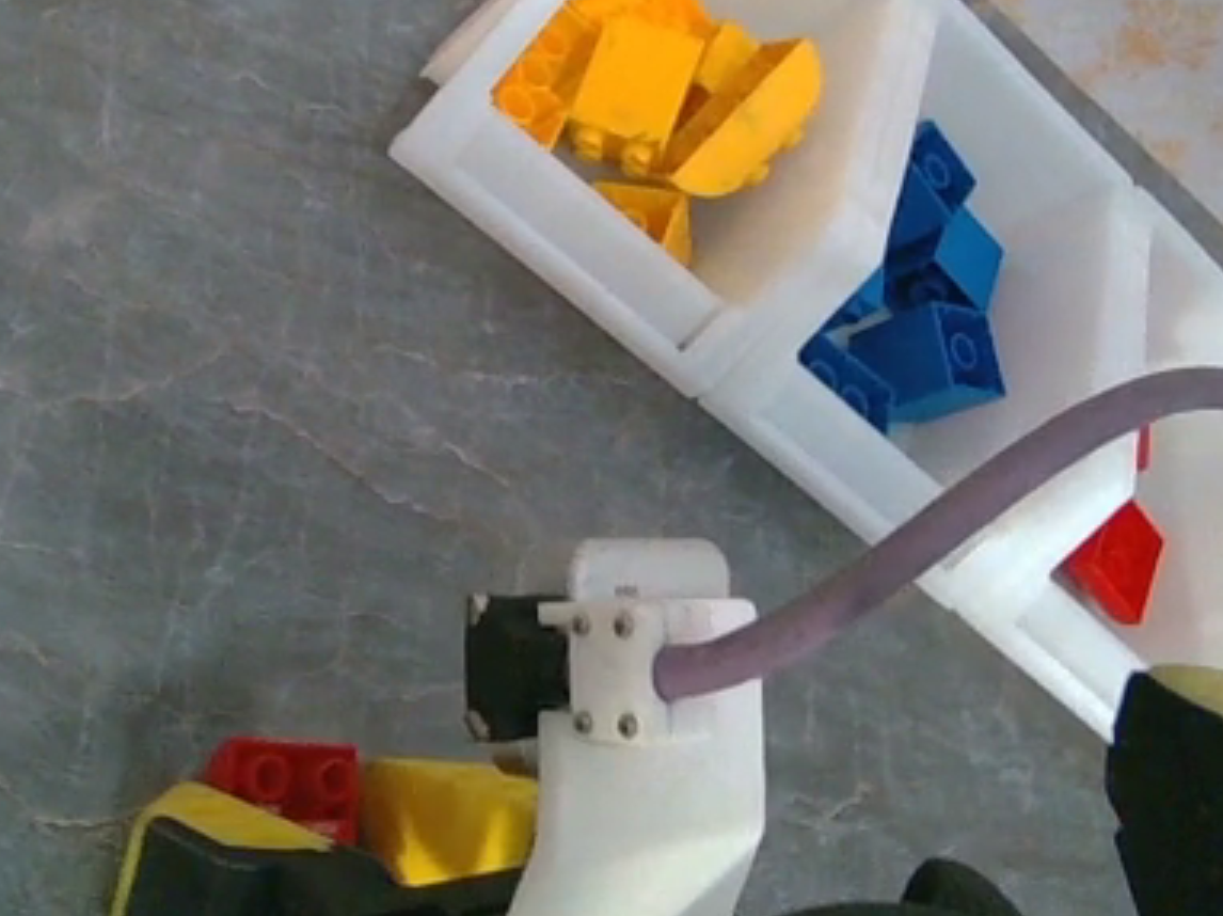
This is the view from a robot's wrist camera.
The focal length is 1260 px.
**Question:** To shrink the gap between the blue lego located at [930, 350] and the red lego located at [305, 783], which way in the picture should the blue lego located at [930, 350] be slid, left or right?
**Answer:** Left.

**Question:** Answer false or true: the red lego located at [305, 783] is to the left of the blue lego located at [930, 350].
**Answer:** True.

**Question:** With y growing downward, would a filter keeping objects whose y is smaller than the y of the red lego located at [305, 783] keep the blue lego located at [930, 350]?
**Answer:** Yes.

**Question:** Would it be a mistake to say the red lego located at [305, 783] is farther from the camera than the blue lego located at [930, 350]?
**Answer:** Yes.

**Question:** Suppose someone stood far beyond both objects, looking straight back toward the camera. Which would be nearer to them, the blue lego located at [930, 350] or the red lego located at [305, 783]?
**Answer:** The blue lego.

